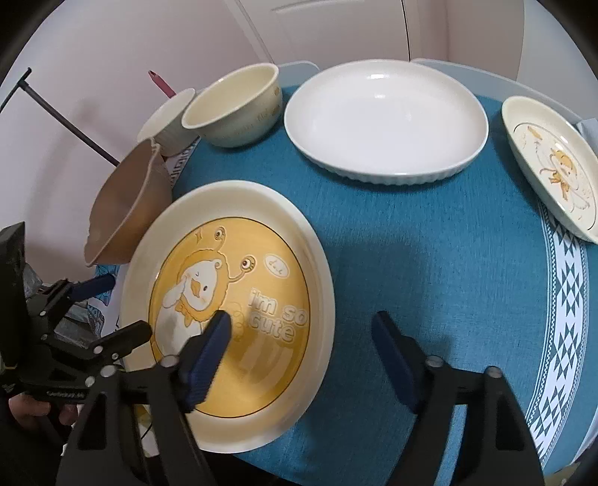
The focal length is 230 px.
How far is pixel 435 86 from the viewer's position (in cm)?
15.0

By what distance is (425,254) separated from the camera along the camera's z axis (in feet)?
0.461

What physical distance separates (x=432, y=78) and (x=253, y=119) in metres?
0.181

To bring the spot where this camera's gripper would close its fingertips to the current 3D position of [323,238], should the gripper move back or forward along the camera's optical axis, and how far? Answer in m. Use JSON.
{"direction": "forward", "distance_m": 0.038}

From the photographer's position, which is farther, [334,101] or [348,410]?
[334,101]

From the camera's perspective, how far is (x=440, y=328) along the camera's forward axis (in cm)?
12.4

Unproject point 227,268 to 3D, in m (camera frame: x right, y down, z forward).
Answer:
(-0.056, 0.012, 0.171)

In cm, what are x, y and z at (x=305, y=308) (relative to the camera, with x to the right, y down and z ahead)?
(0.4, 3.5, 14.3)

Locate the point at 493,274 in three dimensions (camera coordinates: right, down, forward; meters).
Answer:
(0.136, 0.016, 0.119)

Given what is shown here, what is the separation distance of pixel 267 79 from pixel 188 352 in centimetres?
26.1

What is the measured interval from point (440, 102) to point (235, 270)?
238mm

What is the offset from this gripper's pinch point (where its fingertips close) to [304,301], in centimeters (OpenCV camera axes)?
(0.2, -0.6, 1.5)

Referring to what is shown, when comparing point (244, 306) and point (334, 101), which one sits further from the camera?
point (334, 101)

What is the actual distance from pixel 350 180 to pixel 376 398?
16.1 cm

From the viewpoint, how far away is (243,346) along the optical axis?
150mm

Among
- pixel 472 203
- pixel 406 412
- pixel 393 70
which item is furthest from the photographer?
pixel 393 70

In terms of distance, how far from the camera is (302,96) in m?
0.181

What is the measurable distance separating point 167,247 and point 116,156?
23.59 inches

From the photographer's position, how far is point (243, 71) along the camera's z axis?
0.202 meters

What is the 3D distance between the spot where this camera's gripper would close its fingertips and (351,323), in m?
0.037

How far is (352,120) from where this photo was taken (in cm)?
17.8

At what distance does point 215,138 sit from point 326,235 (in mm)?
145

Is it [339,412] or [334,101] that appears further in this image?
[334,101]

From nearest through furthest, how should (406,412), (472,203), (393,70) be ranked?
1. (406,412)
2. (472,203)
3. (393,70)

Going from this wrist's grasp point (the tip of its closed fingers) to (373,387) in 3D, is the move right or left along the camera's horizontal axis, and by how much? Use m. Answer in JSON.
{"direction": "right", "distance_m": 0.047}

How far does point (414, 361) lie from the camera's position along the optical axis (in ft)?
0.235

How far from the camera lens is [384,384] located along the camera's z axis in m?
0.124
